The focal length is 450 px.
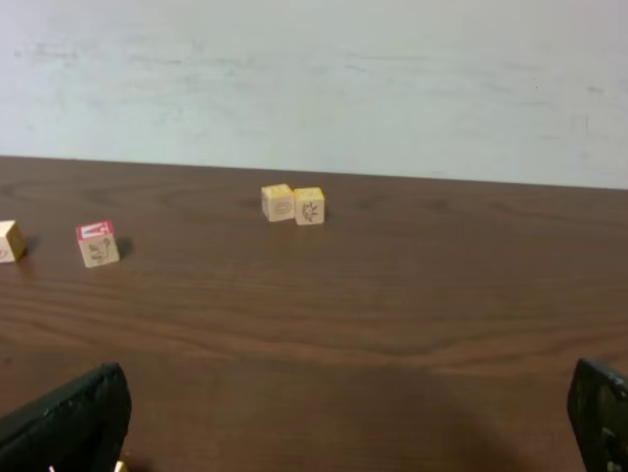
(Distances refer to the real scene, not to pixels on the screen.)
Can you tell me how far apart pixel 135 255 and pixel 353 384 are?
25.3 cm

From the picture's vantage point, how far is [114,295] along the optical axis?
0.383 meters

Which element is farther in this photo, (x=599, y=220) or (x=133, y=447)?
(x=599, y=220)

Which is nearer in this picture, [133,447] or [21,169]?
[133,447]

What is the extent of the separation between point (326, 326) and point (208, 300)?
0.338 ft

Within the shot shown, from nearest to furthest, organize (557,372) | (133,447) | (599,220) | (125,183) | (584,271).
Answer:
(133,447) → (557,372) → (584,271) → (599,220) → (125,183)

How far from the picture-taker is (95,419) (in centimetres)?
8.5

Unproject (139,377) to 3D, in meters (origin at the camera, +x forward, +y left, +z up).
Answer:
(0.309, 0.118, -0.096)

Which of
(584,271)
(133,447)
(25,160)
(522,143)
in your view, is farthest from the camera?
(25,160)

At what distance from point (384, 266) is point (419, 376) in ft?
0.430

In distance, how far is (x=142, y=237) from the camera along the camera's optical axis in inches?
18.15

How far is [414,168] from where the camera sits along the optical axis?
57.0cm

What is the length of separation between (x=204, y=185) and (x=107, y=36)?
8.16 inches

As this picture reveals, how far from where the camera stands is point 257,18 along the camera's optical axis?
1.676 feet

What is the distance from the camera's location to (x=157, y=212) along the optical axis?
503 millimetres

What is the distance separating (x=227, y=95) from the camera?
558mm

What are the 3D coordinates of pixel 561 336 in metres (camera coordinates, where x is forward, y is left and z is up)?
(0.330, -0.190, -0.077)

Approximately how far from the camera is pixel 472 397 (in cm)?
28.6

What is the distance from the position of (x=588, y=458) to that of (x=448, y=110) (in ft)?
1.627

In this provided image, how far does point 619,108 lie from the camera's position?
497 millimetres

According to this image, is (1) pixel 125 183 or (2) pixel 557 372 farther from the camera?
(1) pixel 125 183

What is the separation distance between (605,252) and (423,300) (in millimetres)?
211

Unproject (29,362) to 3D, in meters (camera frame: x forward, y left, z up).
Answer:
(0.323, 0.200, -0.089)
